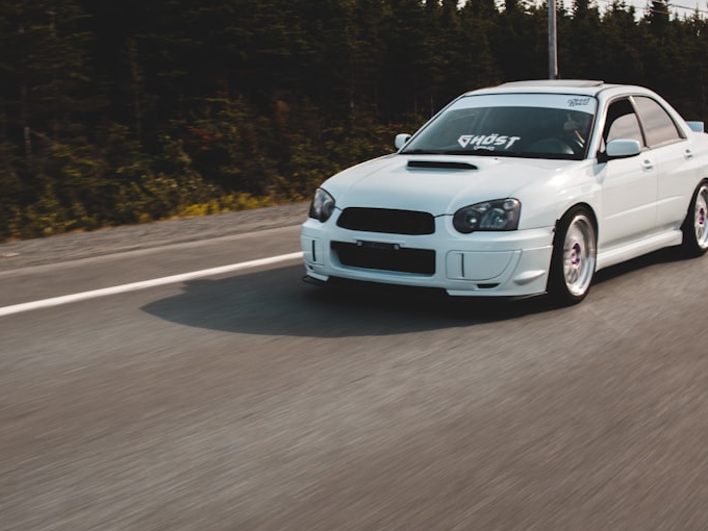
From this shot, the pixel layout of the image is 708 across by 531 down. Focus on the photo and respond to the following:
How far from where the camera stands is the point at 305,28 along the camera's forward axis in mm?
50914

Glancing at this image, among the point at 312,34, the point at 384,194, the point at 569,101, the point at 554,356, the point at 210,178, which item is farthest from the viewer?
the point at 312,34

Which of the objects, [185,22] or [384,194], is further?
[185,22]

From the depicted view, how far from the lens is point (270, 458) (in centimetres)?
451

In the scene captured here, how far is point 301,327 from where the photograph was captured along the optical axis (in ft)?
23.4

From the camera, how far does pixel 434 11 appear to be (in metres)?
64.7

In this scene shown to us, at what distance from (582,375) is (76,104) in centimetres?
3595

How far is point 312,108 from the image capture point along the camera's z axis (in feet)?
157

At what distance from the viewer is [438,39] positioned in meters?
61.6

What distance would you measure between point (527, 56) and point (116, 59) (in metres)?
35.6

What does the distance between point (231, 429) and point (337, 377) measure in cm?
109

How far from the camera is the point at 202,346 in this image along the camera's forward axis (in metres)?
6.61

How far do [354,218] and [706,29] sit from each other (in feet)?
251

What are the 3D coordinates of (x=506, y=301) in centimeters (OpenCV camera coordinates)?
(107, 25, 743)

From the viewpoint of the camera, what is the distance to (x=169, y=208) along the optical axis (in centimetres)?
2723

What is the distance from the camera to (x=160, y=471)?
4.34 meters

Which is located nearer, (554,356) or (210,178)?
(554,356)

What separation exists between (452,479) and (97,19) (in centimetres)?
4200

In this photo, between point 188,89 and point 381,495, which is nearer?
point 381,495

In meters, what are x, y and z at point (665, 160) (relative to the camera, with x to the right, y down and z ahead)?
(2.80, -0.94, 9.58)

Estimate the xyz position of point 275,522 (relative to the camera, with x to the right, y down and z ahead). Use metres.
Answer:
(-0.29, 0.93, 3.82)

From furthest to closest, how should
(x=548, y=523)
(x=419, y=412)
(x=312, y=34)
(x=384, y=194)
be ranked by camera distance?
(x=312, y=34) > (x=384, y=194) > (x=419, y=412) > (x=548, y=523)

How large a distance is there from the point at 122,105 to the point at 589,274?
36.6 metres
